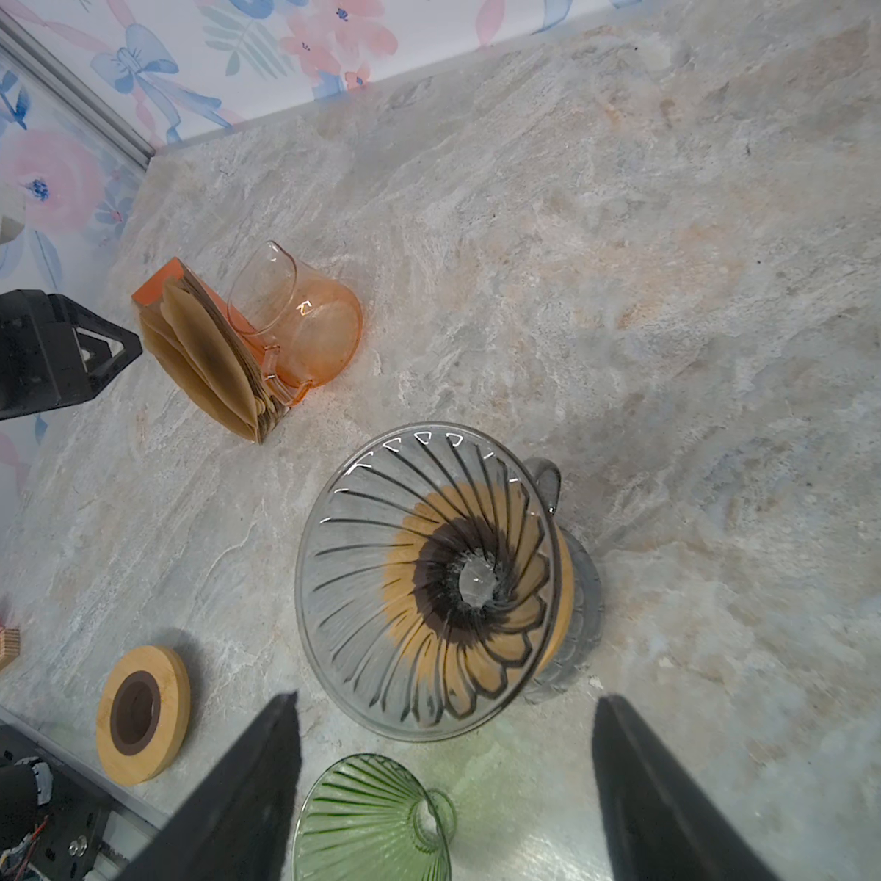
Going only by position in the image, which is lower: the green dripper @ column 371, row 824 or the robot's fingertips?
the green dripper @ column 371, row 824

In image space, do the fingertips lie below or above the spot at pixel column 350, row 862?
above

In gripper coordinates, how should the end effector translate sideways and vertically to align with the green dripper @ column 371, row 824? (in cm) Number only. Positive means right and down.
-4.3, 24.1

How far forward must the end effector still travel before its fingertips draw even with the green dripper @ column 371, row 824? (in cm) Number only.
10.8

